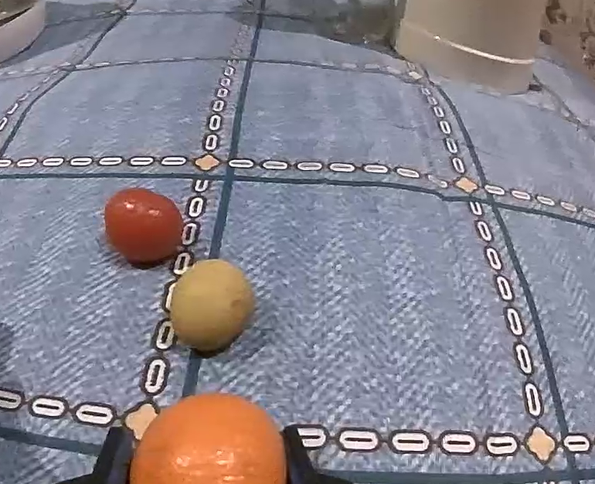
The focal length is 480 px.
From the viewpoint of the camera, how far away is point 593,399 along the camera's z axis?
0.472 ft

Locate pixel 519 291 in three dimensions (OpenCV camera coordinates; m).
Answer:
(0.091, 0.016, 0.177)

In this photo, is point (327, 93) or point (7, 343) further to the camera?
point (327, 93)

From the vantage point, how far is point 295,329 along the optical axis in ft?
0.51

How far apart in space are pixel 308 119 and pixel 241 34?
15.2cm

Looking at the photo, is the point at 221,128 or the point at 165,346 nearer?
the point at 165,346

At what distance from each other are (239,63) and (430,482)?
0.27 m

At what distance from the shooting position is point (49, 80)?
0.936 ft

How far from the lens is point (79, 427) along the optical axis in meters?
0.12

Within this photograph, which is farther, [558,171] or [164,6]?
[164,6]

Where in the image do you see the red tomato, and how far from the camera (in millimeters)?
[143,224], 160 millimeters

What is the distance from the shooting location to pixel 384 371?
145mm

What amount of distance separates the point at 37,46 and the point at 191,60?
0.17m

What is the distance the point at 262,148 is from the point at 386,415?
14.2 cm

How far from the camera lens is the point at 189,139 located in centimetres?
23.1

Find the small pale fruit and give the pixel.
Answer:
(210, 305)

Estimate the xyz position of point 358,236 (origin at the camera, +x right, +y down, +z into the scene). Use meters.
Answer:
(0.025, -0.003, 0.189)

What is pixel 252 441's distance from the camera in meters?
0.09

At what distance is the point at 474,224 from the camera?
20.3cm
